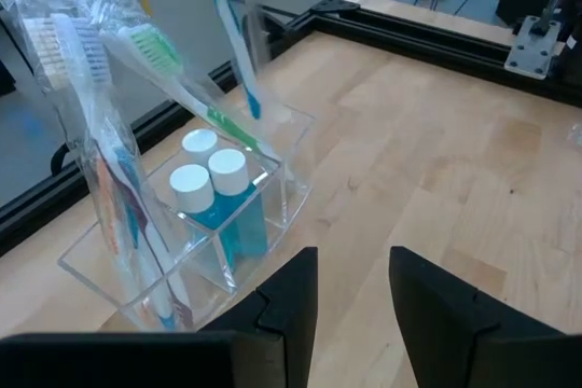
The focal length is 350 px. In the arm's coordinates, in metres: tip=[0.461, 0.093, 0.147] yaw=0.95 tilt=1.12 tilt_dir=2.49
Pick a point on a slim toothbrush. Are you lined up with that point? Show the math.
Slim toothbrush: at (64, 37)
Spot straight below the gripper: below the image
Gap right in the image ≈ -0.116 m
Gap up in the image ≈ 0.083 m
Image right, in the arm's axes = (cos(yaw), sin(yaw)) = (cos(0.95), sin(0.95)) = (0.582, 0.813)
Image up, in the arm's axes = (-sin(yaw), cos(yaw)) = (-0.813, 0.582)
Move = gap right × image right + gap up × image up = -0.116 × (0.582, 0.813) + 0.083 × (-0.813, 0.582) = (-0.135, -0.046) m
Goal = tip + move = (0.461, 0.093) + (-0.135, -0.046) = (0.326, 0.047) m
Distance to move = √((-0.135)² + (-0.046)²) = 0.143 m
Lined up (within 0.02 m)? 0.143 ≥ 0.02, so no
